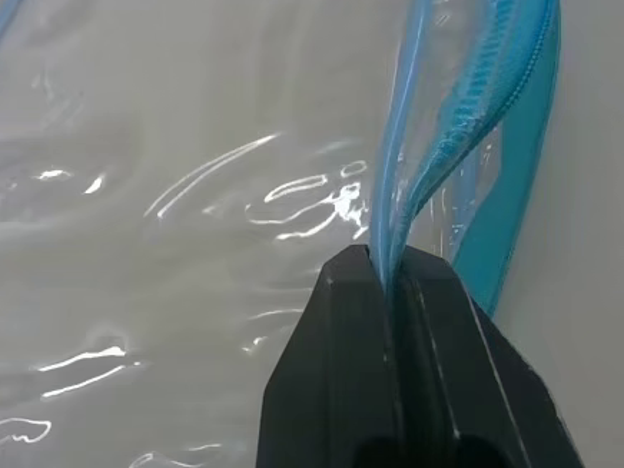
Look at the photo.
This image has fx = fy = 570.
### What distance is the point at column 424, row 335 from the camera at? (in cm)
The depth is 6.8 cm.

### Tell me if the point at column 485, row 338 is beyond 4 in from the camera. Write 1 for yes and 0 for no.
0

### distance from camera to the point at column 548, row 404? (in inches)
It's about 2.4 in away.

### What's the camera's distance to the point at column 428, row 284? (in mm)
That's 76 mm.

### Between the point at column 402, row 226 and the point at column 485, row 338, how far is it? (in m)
Roughly 0.027 m in a straight line.

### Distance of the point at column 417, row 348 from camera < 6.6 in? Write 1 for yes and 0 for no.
1

